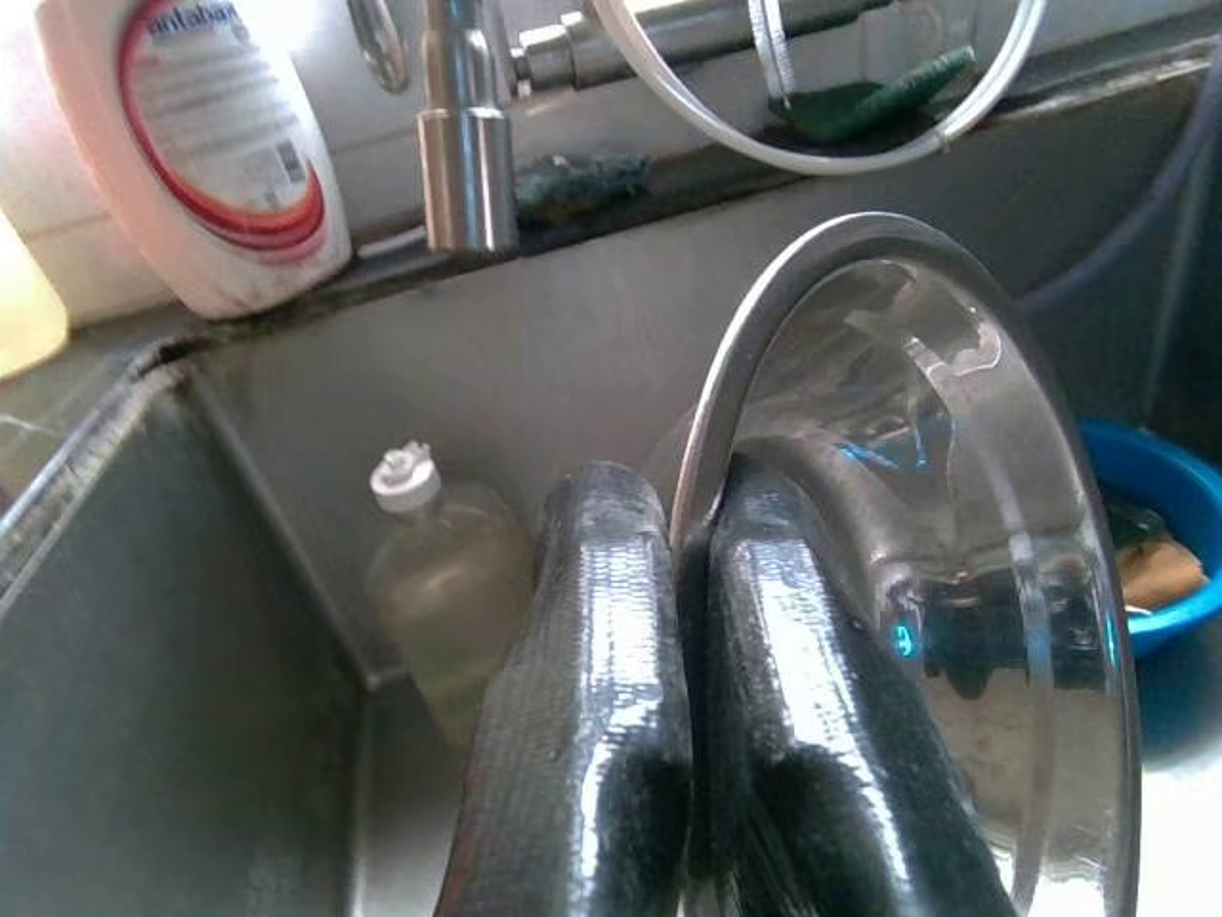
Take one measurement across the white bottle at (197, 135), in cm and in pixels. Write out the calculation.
True size ≈ 9.0 cm
Opposite edges: (96, 178), (304, 91)
Apparent size = √((304 − 96)² + (178 − 91)²) = 225 px
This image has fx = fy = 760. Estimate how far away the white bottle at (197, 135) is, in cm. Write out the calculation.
Depth = focal length × true size / apparent size = 760 × 9.0 / 225 = 30.4 cm
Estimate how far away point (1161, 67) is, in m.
0.365
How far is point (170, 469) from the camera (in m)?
0.295
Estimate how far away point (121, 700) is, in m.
0.226
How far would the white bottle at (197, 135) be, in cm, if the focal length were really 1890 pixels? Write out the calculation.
Depth = focal length × true size / apparent size = 1890 × 9.0 / 225 = 75.6 cm
